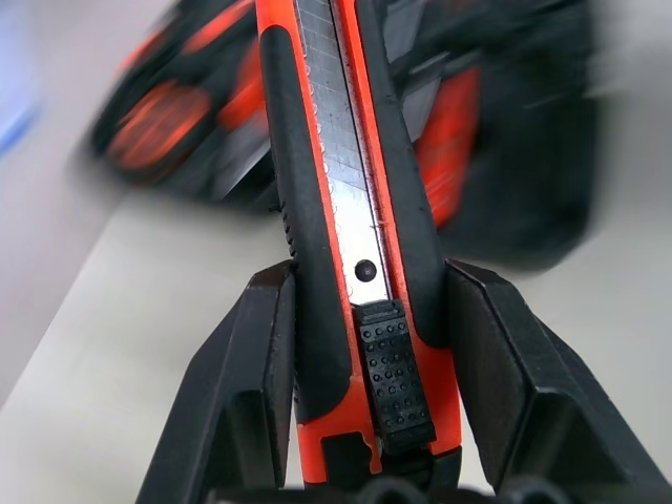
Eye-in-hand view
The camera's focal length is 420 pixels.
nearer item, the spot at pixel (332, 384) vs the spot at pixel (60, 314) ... The spot at pixel (332, 384).
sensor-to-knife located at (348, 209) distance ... 102 millimetres.
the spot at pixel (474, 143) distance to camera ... 219 millimetres.
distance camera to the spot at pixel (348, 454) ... 86 millimetres.
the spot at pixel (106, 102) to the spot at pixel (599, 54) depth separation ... 39 millimetres.
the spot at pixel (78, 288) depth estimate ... 224 millimetres.
